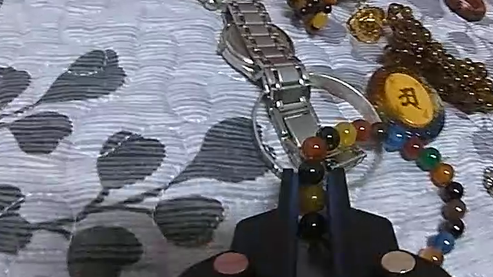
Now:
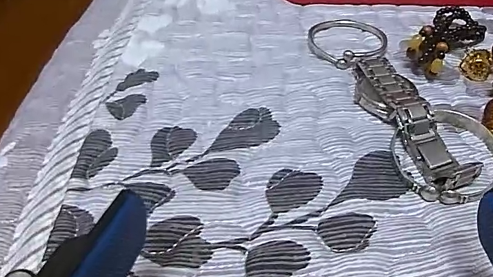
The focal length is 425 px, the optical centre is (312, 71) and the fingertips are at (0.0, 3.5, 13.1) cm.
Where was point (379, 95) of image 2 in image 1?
[246, 48]
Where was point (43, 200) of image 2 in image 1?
out of view
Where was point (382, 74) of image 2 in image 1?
[254, 22]
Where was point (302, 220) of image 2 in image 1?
[137, 200]
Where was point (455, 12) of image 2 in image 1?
out of view
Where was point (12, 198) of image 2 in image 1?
out of view
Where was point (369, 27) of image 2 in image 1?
out of view
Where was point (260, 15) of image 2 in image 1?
out of view
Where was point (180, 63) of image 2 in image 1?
out of view
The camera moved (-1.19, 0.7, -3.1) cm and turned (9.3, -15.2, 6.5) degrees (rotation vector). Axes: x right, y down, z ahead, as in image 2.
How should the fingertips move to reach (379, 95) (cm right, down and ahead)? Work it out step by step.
In image 1: (246, 48)
Lens distortion: small
Corrected for the turn = (246, 48) rotated by (-9.3, 15.2, -6.5) degrees = (361, 119)
Shift in y = 119 − 95 = 24 px
Pixels from centre = 119 − 71 = 48 px
Depth = (focal length × move down − pixels from centre × move ahead) ÷ shift = (425 × 0.7 − 48 × (-3.1)) ÷ 24 = (297.5 − (-148.8)) ÷ 24 = 446.3 ÷ 24 = 18.6 cm
Right of the camera = (x − centre x) × depth ÷ focal length = (379 − 312) × 18.6 ÷ 425 = 2.9 cm
Down from the camera = (y − centre y) × depth ÷ focal length = (95 − 71) × 18.6 ÷ 425 = 1.1 cm
Offset = (right, down, depth) − fingertips = (2.9, 1.1, 18.6) − (0.0, 3.5, 13.1) = (2.9, -2.4, 5.5) cm
Is that point where the fingertips would close? no
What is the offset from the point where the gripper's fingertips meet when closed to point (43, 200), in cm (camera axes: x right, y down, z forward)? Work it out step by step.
In image 1: out of view, so can't triangulate
Estimated depth ≈ 13.7 cm
Right of the camera ≈ -10.6 cm
Down from the camera ≈ 5.1 cm
Offset = (right, down, depth) − fingertips = (-10.6, 5.1, 13.7) − (0.0, 3.5, 13.1) = (-10.6, 1.6, 0.6) cm
Is that point where the fingertips would close? no
